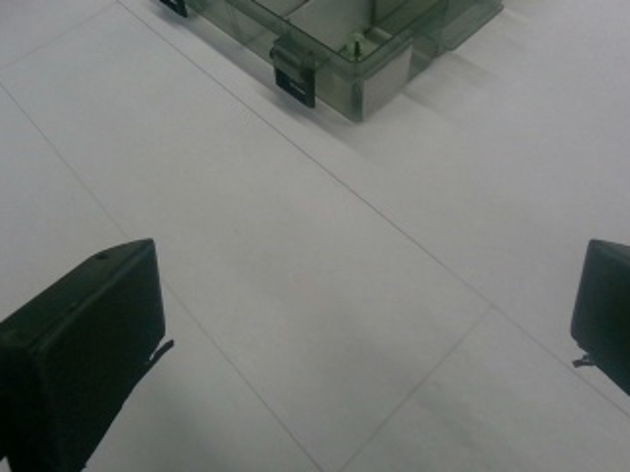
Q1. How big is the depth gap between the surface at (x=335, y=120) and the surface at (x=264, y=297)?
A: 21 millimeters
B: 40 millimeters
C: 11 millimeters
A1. B

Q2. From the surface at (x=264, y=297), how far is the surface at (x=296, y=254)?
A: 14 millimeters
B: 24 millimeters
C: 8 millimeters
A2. B

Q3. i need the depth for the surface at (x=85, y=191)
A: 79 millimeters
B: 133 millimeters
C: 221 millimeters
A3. C

